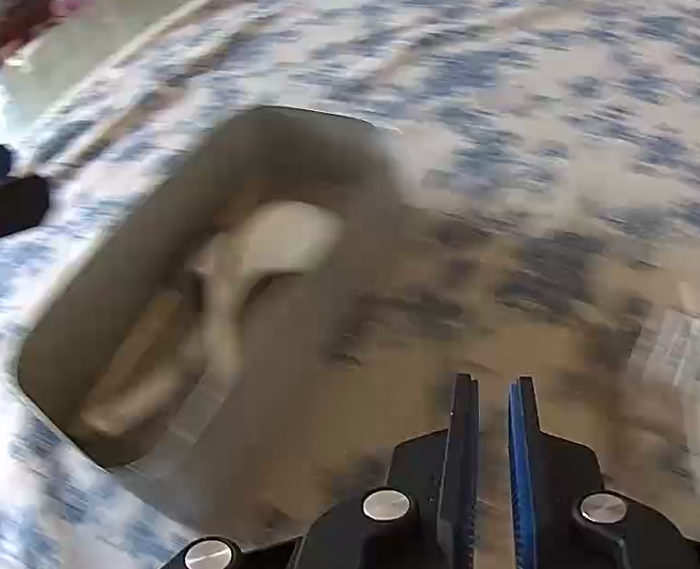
Find the depth of the surface at 647,465. Measure in cm. Digits only.
19.3

Find the tray and give the pixel.
310,140

